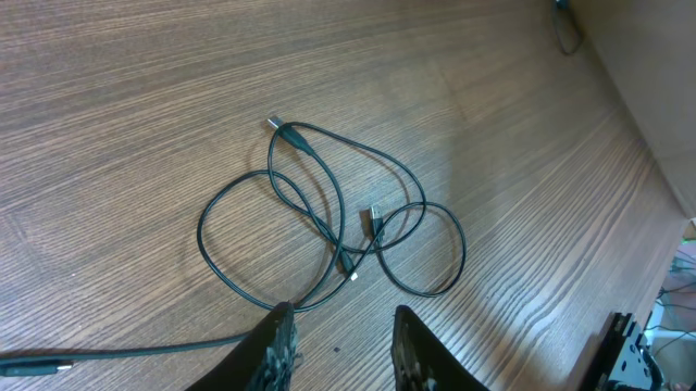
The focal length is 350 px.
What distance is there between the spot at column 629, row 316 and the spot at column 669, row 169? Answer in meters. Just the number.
0.408
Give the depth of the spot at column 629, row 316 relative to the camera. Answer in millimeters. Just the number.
496
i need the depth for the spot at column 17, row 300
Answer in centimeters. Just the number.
20.9
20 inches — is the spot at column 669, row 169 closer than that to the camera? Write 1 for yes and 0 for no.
0
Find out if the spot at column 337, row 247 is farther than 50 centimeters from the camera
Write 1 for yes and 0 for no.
0
